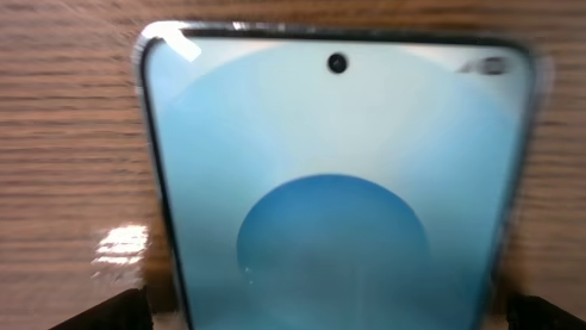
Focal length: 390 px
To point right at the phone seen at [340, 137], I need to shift 1 millimetre to the right and 47 millimetres up.
